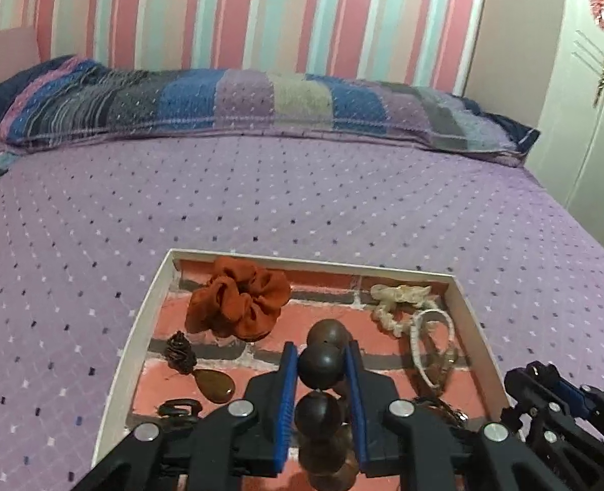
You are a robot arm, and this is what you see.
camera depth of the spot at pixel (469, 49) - 48.1 in
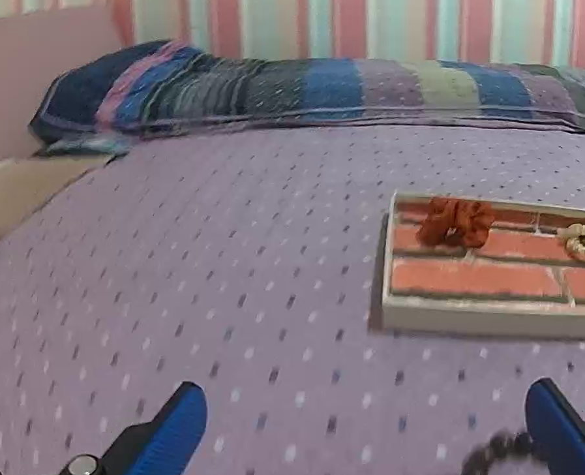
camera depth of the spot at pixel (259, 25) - 61.7 in
